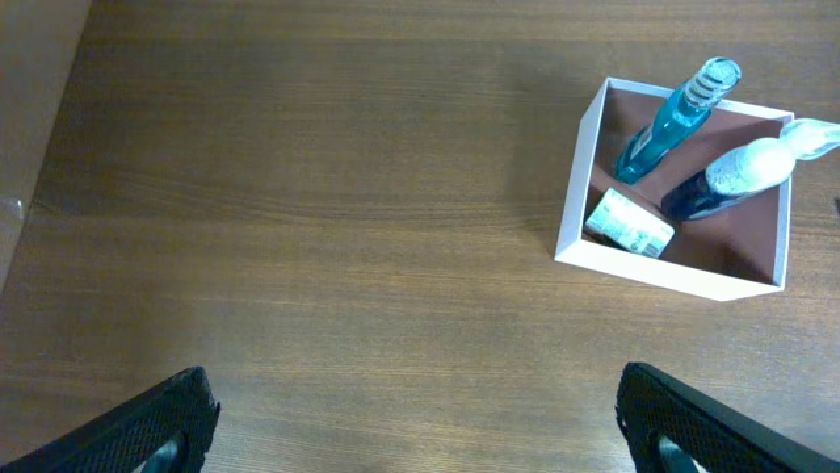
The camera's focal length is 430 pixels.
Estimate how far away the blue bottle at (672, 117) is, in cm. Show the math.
True size ≈ 3.6 cm
Edge pixels: (662, 108), (691, 133)
Size in the image = √((691 − 662)² + (133 − 108)²) = 38 px
Depth = focal length × true size ÷ size in the image = 430 × 3.6 ÷ 38 = 40.7 cm
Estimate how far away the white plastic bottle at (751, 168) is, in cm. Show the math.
True size ≈ 4.7 cm
Edge pixels: (741, 147), (762, 191)
Size in the image = √((762 − 741)² + (191 − 147)²) = 49 px
Depth = focal length × true size ÷ size in the image = 430 × 4.7 ÷ 49 = 41.2 cm
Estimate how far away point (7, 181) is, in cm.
53.4
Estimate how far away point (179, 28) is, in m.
0.626
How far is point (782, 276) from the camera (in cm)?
39.6
